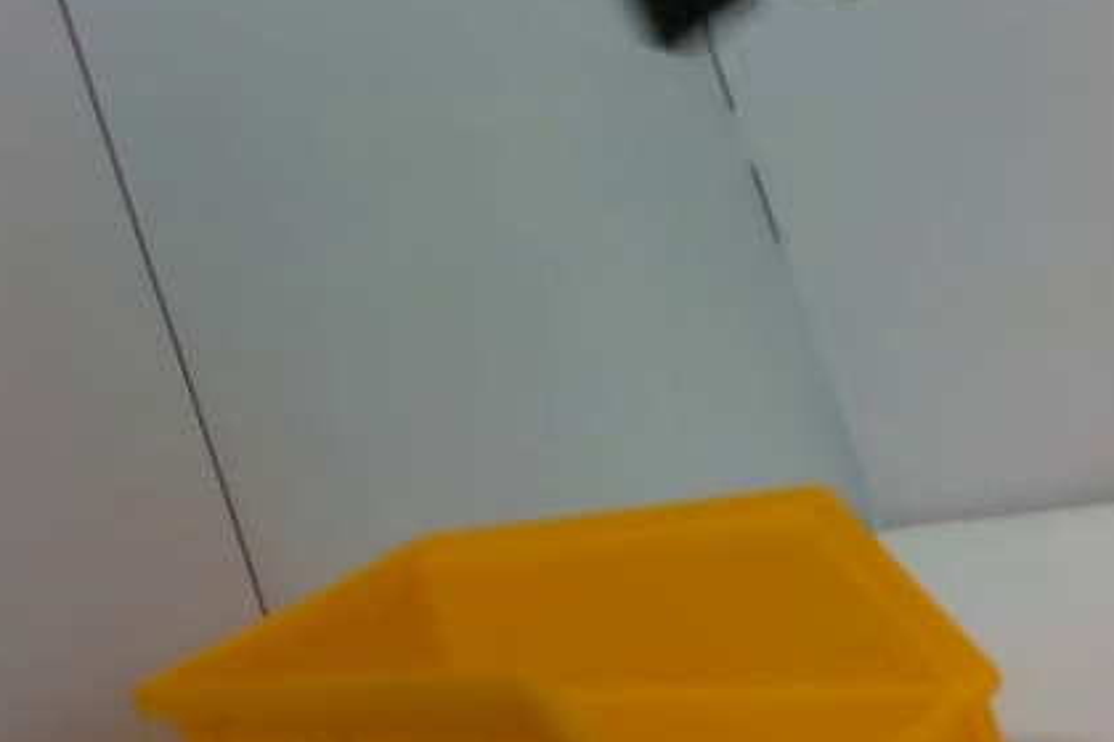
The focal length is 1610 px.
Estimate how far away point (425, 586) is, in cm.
60.9
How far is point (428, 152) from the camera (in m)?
0.751
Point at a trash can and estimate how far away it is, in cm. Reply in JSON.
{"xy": [584, 674], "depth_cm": 56.3}
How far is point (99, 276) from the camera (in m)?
0.623
